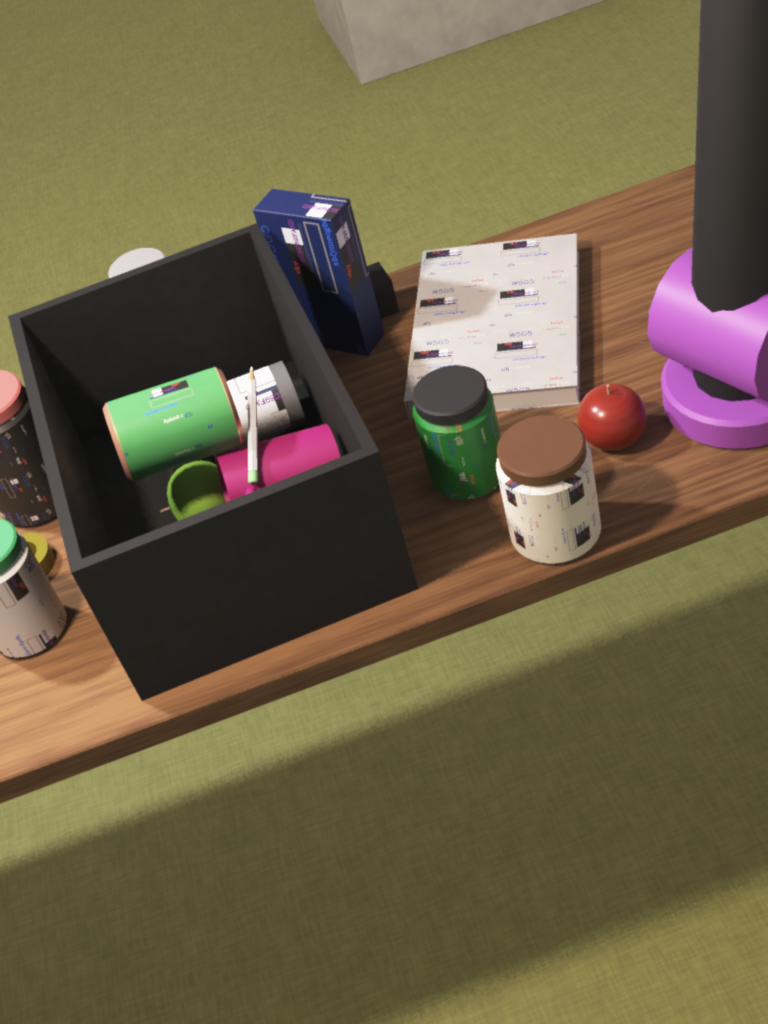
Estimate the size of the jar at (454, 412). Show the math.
True span ≈ 12.5 cm
Endpoints: (445, 366), (471, 498)
Span in pixels = sqrt((471 - 445)^2 + (498 - 366)^2) = 135 px
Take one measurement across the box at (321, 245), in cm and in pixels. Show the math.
True span ≈ 18.6 cm
Endpoints: (292, 191), (375, 346)
Span in pixels = sqrt((375 - 292)^2 + (346 - 191)^2) = 176 px
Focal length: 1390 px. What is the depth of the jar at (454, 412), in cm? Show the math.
Depth = focal length * true span / span in pixels = 1390 * 12.5 / 135 = 128.7 cm
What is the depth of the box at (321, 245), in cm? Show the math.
Depth = focal length * true span / span in pixels = 1390 * 18.6 / 176 = 146.9 cm
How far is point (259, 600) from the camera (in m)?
1.169
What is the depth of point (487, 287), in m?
1.466
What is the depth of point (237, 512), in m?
1.099
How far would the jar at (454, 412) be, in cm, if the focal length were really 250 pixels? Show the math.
Depth = focal length * true span / span in pixels = 250 * 12.5 / 135 = 23.1 cm
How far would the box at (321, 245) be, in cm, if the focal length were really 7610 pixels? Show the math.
Depth = focal length * true span / span in pixels = 7610 * 18.6 / 176 = 804.2 cm
